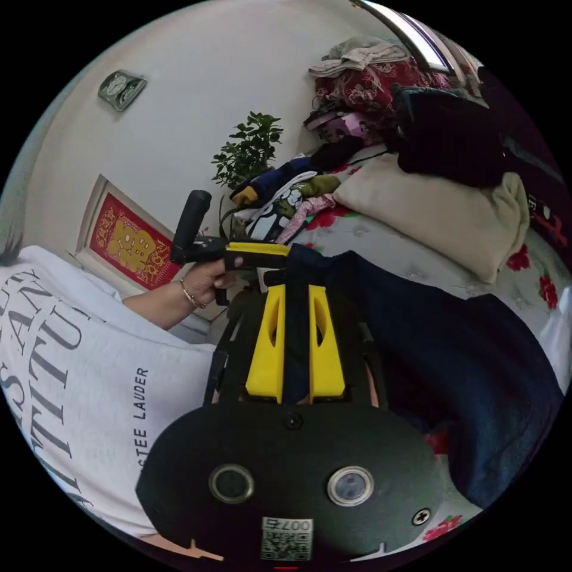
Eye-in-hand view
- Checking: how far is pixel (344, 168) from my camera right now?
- ~65.0 centimetres
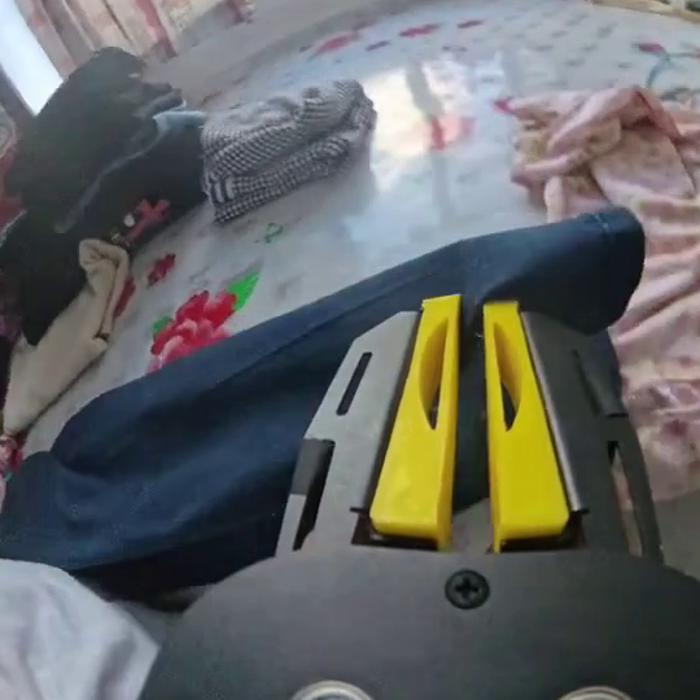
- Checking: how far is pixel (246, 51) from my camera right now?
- ~135.2 centimetres
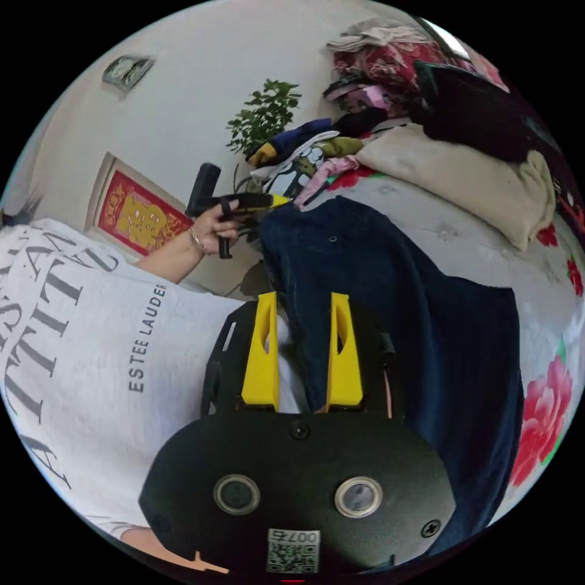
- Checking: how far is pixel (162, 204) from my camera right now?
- ~94.1 centimetres
